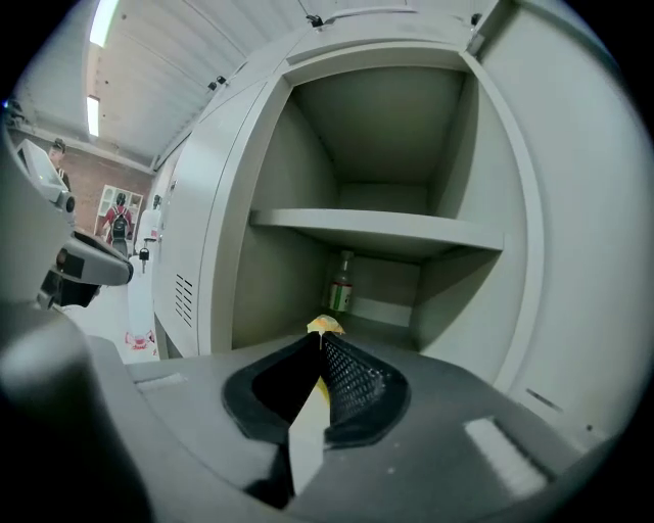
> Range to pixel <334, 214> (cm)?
about 15.1 cm
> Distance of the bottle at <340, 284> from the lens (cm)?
about 43.7 cm
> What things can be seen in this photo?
There is an open locker with a shelf and a small bottle, a black gripper holding something yellow and white, ceiling lights, and people in the background.
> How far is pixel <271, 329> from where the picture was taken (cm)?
about 27.6 cm
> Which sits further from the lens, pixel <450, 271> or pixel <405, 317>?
pixel <405, 317>
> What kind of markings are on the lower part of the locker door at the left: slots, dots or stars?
Slots
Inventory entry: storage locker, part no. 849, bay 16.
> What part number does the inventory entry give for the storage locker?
The entry gives part number 849.
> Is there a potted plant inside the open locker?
No, there isn't one.
